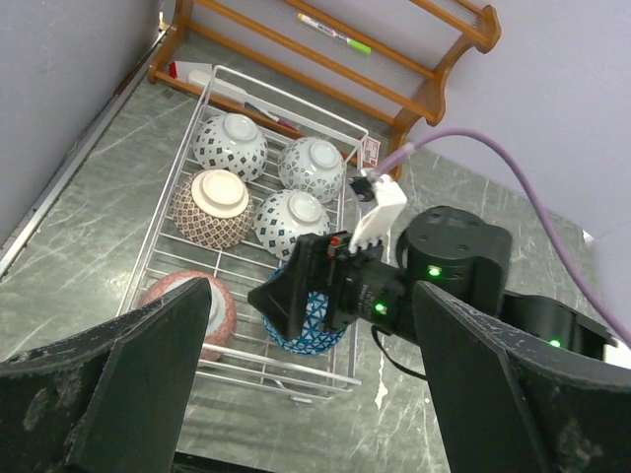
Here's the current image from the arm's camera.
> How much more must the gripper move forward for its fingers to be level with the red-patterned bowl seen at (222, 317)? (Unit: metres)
0.127 metres
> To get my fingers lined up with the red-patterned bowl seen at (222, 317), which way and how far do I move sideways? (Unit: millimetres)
Left: 106 millimetres
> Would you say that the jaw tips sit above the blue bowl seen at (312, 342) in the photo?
Yes
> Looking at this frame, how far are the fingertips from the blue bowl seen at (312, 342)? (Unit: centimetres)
30.1 centimetres
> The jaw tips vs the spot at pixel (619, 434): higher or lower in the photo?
Higher
